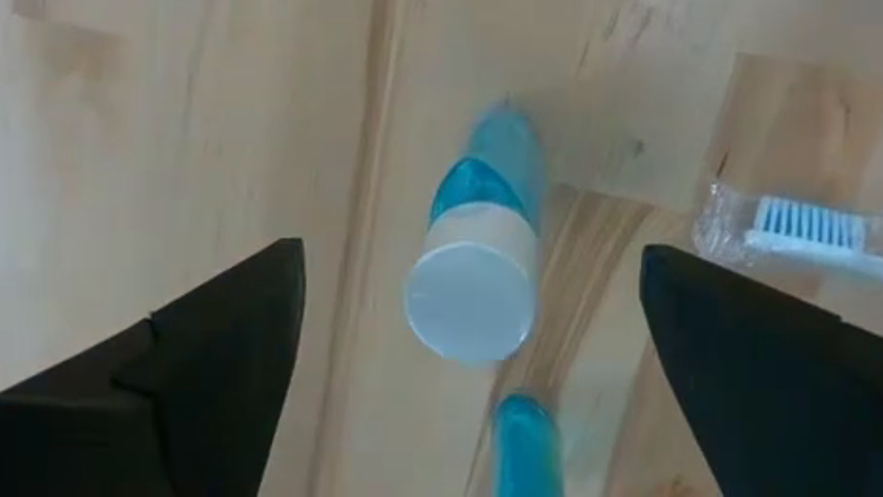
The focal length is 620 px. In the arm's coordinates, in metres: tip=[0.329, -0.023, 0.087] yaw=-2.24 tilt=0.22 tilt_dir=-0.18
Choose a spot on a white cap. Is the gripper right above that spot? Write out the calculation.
White cap: at (474, 278)
Spot straight below the gripper: (475, 267)
Offset right in the image: about -0.001 m
Offset up in the image: about 0.001 m
Image right, in the arm's axes = (cos(yaw), sin(yaw)) = (cos(-2.24), sin(-2.24)) = (-0.620, -0.784)
Image up, in the arm's axes = (-sin(yaw), cos(yaw)) = (0.784, -0.620)
Move = offset right * image right + offset up * image up = -0.001 * (-0.620, -0.784) + 0.001 * (0.784, -0.620) = (0.001, 0.000) m
Target = tip + move = (0.329, -0.023) + (0.001, 0.000) = (0.330, -0.023) m
Distance to move = sqrt(0.001^2 + 0.000^2) = 0.001 m
Lined up (within 0.02 m)? 0.001 < 0.02, so yes
